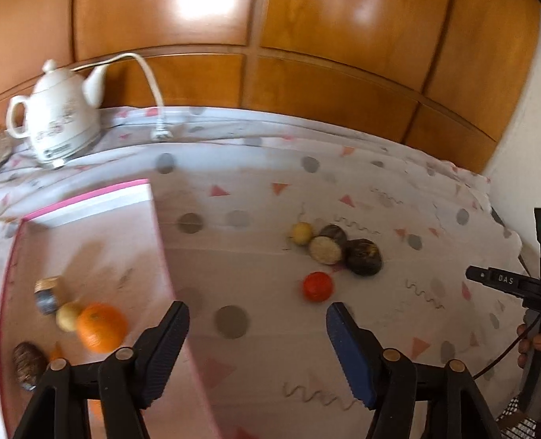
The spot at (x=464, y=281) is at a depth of twenty-eight centimetres.
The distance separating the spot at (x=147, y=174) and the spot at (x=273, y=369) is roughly twenty-nine centimetres.
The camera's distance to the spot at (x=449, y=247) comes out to thirty-two centimetres.
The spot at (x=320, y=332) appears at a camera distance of twenty centimetres.
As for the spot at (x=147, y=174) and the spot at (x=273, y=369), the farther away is the spot at (x=147, y=174).
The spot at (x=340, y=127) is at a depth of forty-eight centimetres.
